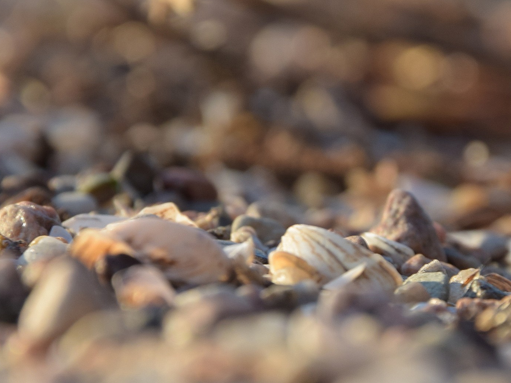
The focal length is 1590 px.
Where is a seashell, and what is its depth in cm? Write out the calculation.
Pixel: (158, 249)
Edges: (77, 235), (230, 261)
Size in pixels = sqrt((230 - 77)**2 + (261 - 235)**2) = 155 px
Physical size ~ 2.5 cm
Depth = focal length * physical size / size in pixels = 1590 * 2.5 / 155 = 25.6 cm
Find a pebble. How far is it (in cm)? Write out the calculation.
Pixel: (61, 301)
Edges: (19, 334), (94, 274)
Size in pixels = sqrt((94 - 19)**2 + (334 - 274)**2) = 96 px
Physical size ~ 1.3 cm
Depth = focal length * physical size / size in pixels = 1590 * 1.3 / 96 = 21.5 cm
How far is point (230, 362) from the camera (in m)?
0.205
